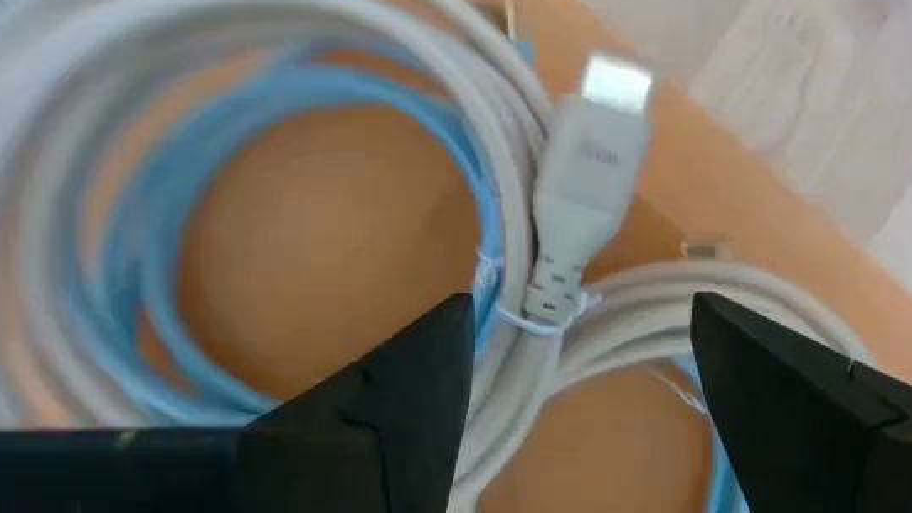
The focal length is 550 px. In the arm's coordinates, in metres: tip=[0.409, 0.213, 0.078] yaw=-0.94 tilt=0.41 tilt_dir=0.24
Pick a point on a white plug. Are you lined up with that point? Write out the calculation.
White plug: at (599, 133)
Where the gripper would land: (576, 307)
Error right in the image ≈ 0.005 m
Error up in the image ≈ 0.035 m
Image right, in the arm's axes = (cos(yaw), sin(yaw)) = (cos(-0.94), sin(-0.94)) = (0.590, -0.808)
Image up, in the arm's axes = (-sin(yaw), cos(yaw)) = (0.808, 0.590)
Move = error right × image right + error up × image up = 0.005 × (0.590, -0.808) + 0.035 × (0.808, 0.590) = (0.031, 0.017) m
Target = tip + move = (0.409, 0.213) + (0.031, 0.017) = (0.440, 0.230) m
Length of the move = √(0.031² + 0.017²) = 0.035 m
Lined up (within 0.02 m)? 0.035 ≥ 0.02, so no
